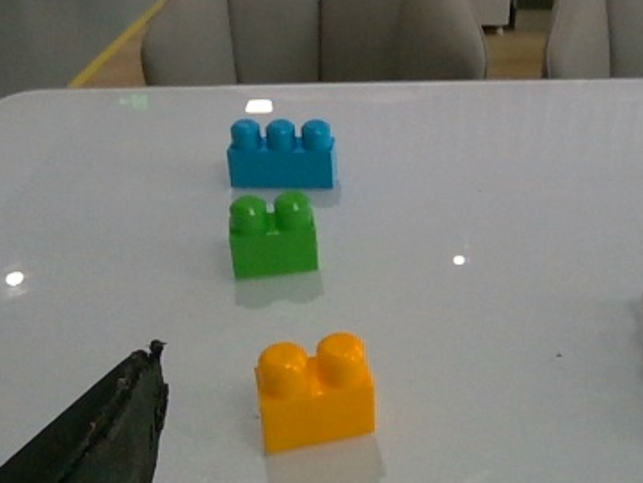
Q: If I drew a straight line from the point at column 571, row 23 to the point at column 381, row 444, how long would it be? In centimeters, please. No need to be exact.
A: ~73 cm
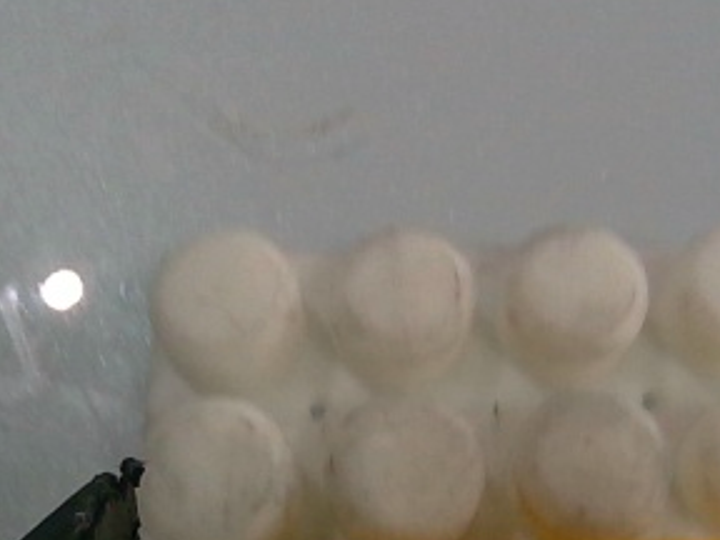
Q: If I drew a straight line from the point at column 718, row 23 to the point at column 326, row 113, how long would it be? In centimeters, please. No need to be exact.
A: ~10 cm
